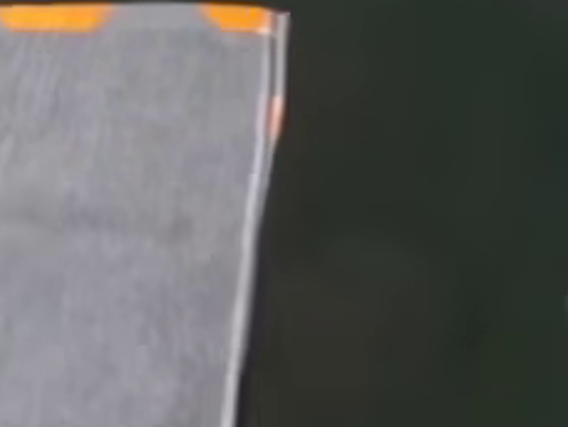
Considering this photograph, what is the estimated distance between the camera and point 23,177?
1.695 ft

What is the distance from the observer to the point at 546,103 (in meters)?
0.521

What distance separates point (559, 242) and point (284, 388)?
177 millimetres

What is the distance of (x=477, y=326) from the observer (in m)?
0.455

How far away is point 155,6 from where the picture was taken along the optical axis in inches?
22.67

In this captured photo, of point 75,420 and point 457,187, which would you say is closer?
point 75,420

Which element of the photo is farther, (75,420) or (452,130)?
(452,130)

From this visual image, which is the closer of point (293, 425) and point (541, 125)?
point (293, 425)

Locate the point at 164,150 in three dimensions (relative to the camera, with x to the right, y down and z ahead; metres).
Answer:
(-0.077, -0.040, 0.520)

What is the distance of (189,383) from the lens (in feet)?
1.468

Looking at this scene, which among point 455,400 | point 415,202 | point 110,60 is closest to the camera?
point 455,400

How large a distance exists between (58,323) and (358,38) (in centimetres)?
27.2

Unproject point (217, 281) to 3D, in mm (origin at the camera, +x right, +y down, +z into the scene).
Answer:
(-40, 41, 476)

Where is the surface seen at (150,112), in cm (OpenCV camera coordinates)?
(-8.8, -6.5, 53.3)

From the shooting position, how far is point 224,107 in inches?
20.92

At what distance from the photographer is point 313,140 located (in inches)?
20.66

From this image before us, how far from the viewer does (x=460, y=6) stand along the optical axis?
1.853ft

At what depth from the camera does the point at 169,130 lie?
1.726 ft

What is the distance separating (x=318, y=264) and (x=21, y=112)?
0.747ft

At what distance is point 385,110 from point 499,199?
0.304ft

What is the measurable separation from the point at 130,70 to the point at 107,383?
21.6cm

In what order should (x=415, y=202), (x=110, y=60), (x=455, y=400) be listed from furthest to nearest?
(x=110, y=60) → (x=415, y=202) → (x=455, y=400)

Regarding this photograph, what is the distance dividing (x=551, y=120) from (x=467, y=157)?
0.056 metres
